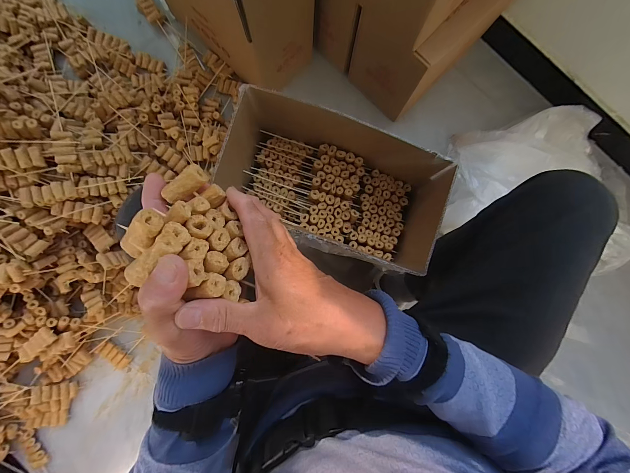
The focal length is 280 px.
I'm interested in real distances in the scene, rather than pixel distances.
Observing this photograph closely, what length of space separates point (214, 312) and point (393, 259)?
1.575ft

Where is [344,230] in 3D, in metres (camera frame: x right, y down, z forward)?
(0.062, -0.012, 0.590)

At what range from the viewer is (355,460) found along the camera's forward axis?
237 mm

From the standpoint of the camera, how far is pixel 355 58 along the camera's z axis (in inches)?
28.48

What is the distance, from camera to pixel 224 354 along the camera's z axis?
0.255 metres

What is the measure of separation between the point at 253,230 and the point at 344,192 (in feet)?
1.315

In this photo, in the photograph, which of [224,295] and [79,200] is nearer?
[224,295]

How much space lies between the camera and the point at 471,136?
2.344ft

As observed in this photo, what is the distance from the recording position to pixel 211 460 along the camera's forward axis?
0.257 meters

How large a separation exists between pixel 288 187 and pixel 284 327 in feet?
1.480

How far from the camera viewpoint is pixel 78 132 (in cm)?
69.6

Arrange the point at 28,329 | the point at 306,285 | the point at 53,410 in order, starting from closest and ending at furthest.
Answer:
1. the point at 306,285
2. the point at 28,329
3. the point at 53,410

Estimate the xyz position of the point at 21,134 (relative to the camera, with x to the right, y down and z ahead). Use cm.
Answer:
(-60.3, -20.8, 57.5)

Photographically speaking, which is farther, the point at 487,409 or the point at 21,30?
the point at 21,30

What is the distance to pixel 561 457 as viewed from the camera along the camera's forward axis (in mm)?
209

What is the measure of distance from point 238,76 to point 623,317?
1.319 metres

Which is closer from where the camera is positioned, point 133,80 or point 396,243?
point 396,243

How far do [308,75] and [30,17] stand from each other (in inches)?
29.36

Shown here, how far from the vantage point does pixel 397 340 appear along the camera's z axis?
197mm

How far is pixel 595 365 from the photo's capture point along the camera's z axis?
0.842 metres

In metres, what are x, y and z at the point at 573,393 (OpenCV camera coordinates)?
(0.812, 0.494, 0.881)

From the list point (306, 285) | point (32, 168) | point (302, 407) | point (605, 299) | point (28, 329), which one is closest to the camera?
point (306, 285)

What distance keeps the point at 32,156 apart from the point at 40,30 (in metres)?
0.458
